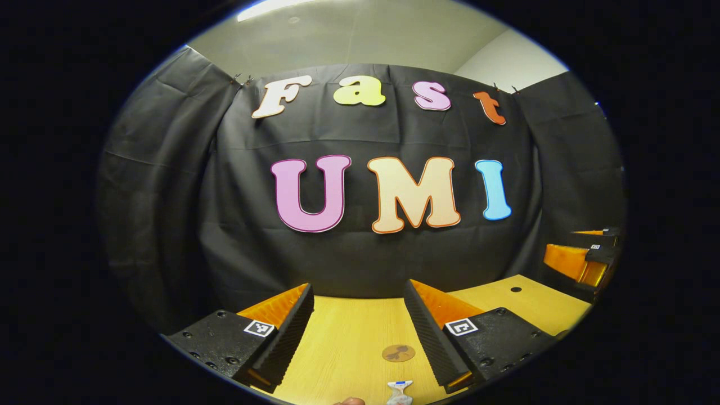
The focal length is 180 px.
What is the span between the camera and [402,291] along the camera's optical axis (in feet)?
2.091

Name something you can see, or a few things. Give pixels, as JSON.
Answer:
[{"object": "toothpaste", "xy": [399, 392]}]

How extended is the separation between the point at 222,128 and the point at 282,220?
0.694 meters

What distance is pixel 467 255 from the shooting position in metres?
0.611

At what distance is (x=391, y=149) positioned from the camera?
0.659 m

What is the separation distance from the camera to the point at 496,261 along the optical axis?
59.8 cm

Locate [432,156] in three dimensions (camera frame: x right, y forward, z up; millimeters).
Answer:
(290, 647, 224)

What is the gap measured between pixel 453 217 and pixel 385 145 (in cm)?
41.2

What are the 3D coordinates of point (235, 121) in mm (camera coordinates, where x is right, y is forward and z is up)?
(-653, 679, 502)

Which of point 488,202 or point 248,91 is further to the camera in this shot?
point 248,91

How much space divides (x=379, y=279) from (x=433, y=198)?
16.16 inches

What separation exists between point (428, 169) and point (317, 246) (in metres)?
0.534

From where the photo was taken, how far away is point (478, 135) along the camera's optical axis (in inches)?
25.66

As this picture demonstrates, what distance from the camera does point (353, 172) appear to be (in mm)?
647

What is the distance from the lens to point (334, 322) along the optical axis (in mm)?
471

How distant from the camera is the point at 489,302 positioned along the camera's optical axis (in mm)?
431

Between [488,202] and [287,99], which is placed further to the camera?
[287,99]
